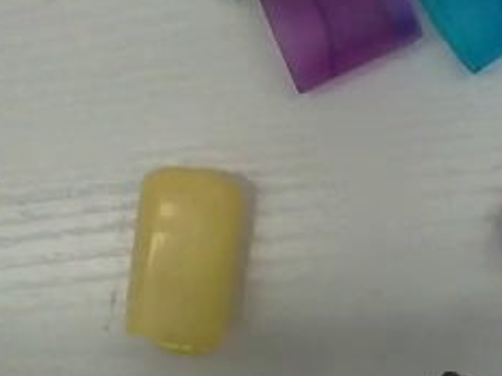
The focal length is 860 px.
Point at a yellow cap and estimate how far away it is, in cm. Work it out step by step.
Position in the image: (192, 220)
Opposite edges: (176, 351), (199, 168)
Span in the image = sqrt((199 - 176)**2 + (351 - 168)**2) = 184 px
Actual span ~ 4.2 cm
Depth = focal length * actual span / span in the image = 860 * 4.2 / 184 = 19.6 cm
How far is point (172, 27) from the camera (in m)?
0.208
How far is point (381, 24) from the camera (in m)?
0.188
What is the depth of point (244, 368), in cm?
21.1
